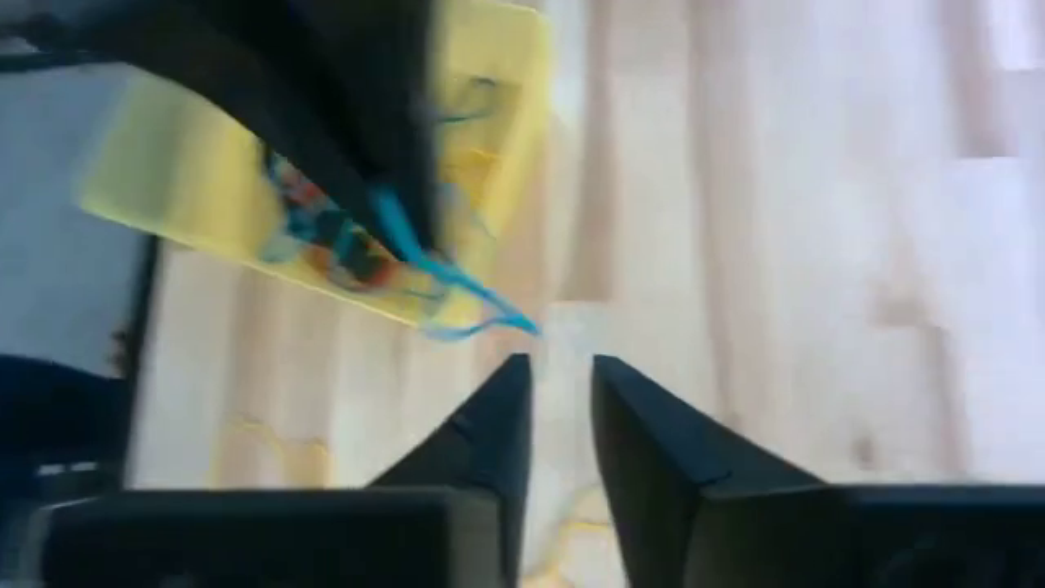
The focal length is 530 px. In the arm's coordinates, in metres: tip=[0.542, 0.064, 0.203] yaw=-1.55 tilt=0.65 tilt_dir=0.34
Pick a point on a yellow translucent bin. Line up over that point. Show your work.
Yellow translucent bin: at (175, 182)
Spot straight below the gripper: (623, 414)
Gap right in the image ≈ -0.312 m
Gap up in the image ≈ 0.166 m
Image right, in the arm's axes = (cos(yaw), sin(yaw)) = (cos(-1.55), sin(-1.55)) = (0.021, -1.000)
Image up, in the arm's axes = (-sin(yaw), cos(yaw)) = (1.000, 0.021)
Move = gap right × image right + gap up × image up = -0.312 × (0.021, -1.000) + 0.166 × (1.000, 0.021) = (0.159, 0.315) m
Goal = tip + move = (0.542, 0.064) + (0.159, 0.315) = (0.701, 0.379) m
Length of the move = √(0.159² + 0.315²) = 0.353 m
Lined up to begin with (within 0.02 m)? 0.353 ≥ 0.02, so no
